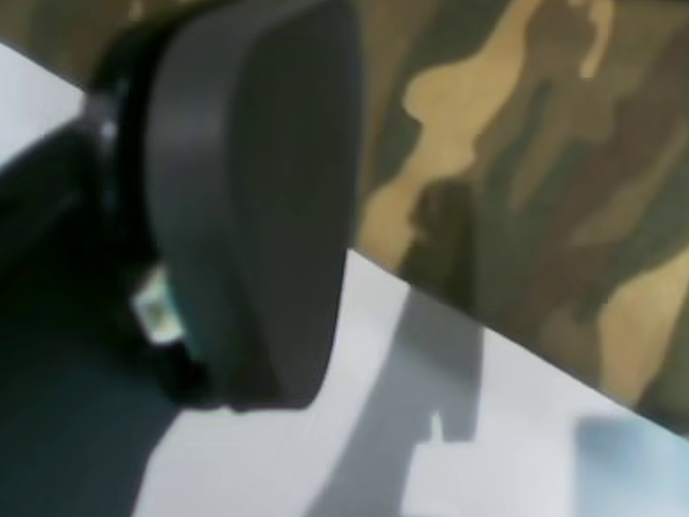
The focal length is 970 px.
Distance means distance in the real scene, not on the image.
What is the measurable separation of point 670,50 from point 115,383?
0.432 ft

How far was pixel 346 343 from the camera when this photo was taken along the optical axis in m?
0.206

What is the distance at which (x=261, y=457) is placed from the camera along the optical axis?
21.4cm

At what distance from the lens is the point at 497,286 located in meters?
0.191

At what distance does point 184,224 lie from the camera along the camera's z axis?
8.0 cm

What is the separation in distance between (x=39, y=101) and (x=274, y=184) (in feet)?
0.555

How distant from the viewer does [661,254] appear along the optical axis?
0.176 m

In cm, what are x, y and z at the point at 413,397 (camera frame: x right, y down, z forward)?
(1.5, 2.7, 19.9)

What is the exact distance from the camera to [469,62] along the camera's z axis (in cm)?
19.7

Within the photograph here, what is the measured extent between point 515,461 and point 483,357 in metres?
0.021

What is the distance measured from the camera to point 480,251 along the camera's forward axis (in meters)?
0.192

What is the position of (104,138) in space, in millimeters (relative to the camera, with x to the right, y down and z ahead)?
(-17, -9, 80)

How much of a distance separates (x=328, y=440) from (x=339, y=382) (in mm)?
12

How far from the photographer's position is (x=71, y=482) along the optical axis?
0.267 feet

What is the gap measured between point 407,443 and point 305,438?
0.022 metres

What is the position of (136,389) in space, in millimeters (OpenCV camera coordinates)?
(-16, 10, 88)

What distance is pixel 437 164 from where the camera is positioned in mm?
197
